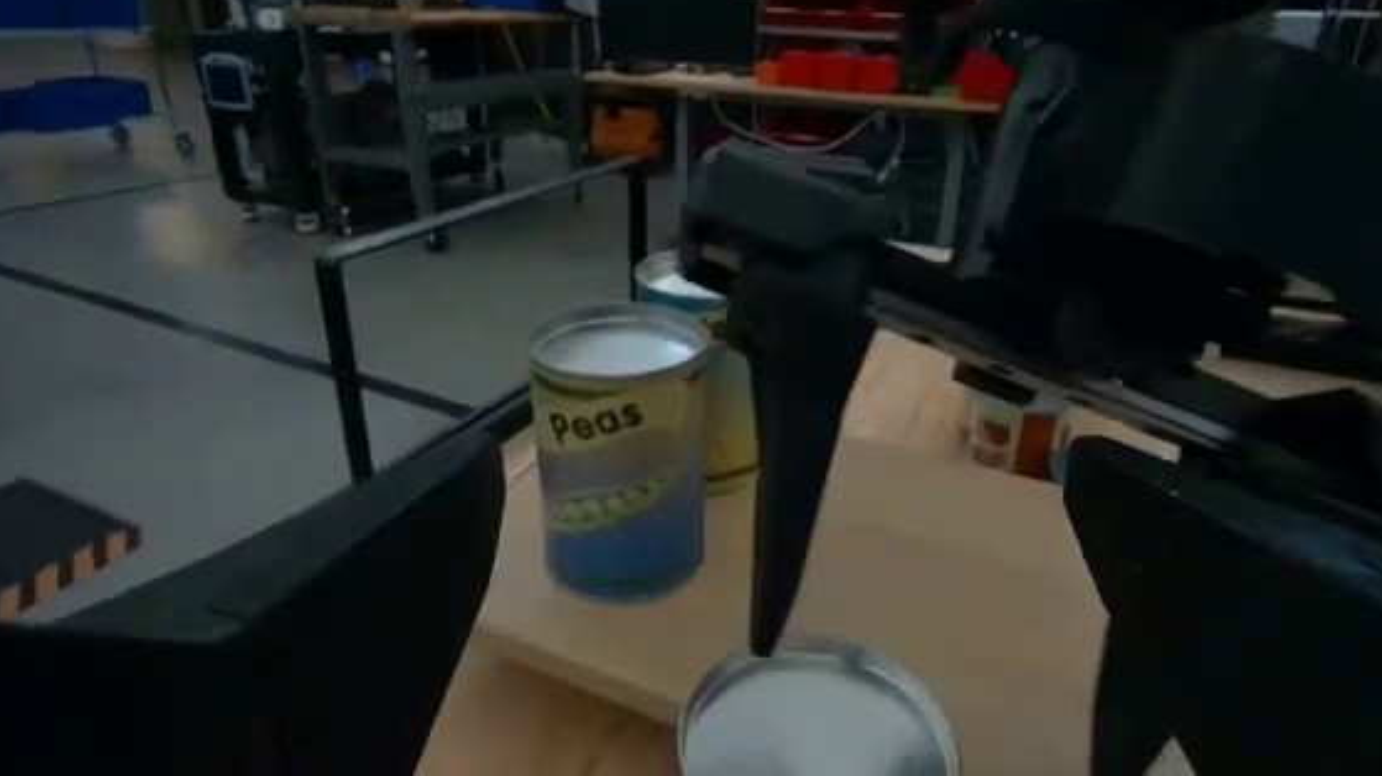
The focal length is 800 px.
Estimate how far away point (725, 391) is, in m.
0.374
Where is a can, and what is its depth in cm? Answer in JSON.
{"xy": [614, 354], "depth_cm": 29.6}
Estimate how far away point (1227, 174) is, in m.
0.117
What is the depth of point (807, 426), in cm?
17.1
